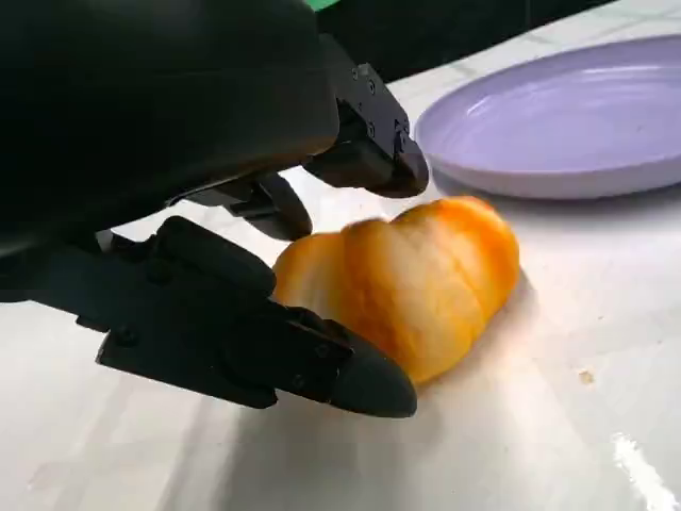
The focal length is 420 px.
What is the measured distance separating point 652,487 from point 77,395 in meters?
0.232

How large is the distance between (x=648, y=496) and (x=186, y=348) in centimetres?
11.6

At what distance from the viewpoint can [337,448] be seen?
0.140 meters

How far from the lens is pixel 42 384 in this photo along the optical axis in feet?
0.724

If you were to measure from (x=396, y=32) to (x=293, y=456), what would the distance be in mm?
834

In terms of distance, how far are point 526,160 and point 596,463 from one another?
7.37 inches

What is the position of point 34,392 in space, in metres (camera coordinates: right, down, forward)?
(-0.163, 0.071, 0.217)

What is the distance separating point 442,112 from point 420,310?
21.3 centimetres

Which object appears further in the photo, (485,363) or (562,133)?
(562,133)

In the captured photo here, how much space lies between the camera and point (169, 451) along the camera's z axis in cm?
16.0

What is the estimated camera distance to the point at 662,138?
22.8cm

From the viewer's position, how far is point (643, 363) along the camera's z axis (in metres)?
0.131

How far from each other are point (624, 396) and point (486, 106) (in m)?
0.245

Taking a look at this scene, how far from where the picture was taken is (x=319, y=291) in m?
0.143

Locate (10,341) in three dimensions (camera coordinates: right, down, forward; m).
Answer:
(-0.218, 0.055, 0.269)

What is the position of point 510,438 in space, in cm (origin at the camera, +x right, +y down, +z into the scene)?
(4.9, 5.5, 12.5)

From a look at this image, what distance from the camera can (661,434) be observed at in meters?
0.113

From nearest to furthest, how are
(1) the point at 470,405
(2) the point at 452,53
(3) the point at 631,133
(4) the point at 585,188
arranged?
(1) the point at 470,405 < (4) the point at 585,188 < (3) the point at 631,133 < (2) the point at 452,53

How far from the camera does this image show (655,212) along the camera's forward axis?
185 mm

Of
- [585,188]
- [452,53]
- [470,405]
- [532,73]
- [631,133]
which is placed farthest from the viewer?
[452,53]

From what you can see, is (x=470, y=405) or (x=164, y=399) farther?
(x=164, y=399)

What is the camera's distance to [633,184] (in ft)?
0.567
